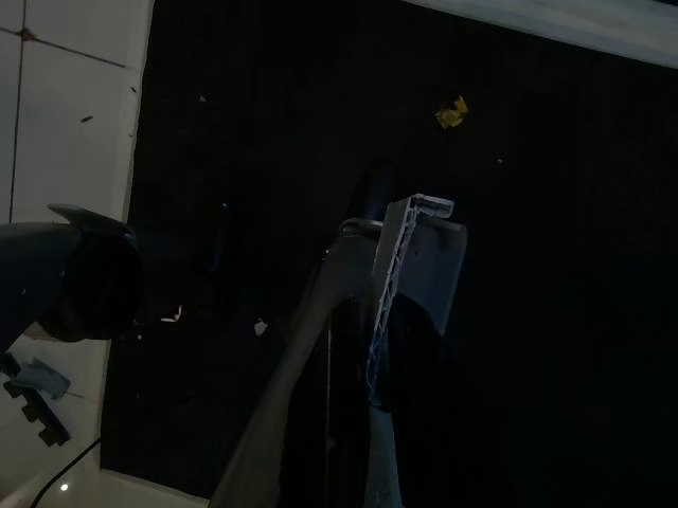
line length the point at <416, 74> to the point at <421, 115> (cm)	5.5
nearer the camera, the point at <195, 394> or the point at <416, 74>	point at <416, 74>
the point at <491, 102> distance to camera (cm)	58.4
